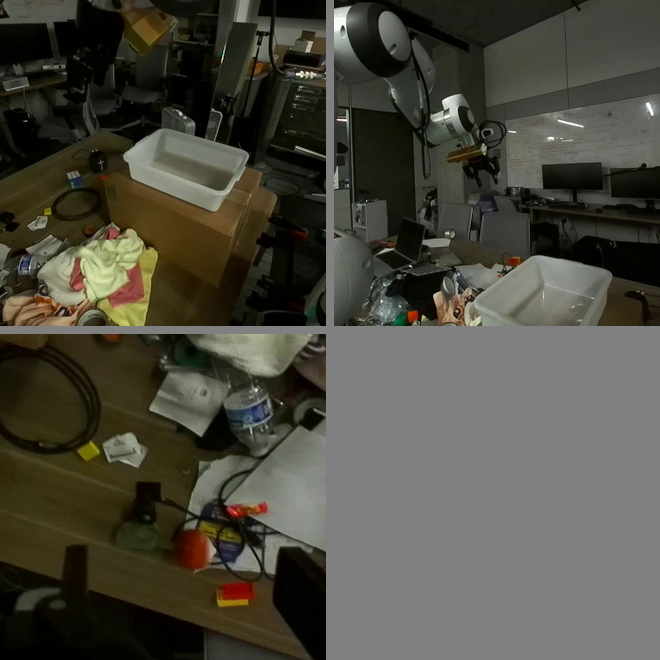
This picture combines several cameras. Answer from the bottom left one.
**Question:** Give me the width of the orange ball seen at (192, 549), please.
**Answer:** 7.9 cm

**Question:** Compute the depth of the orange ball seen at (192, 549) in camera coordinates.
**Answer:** 97.1 cm

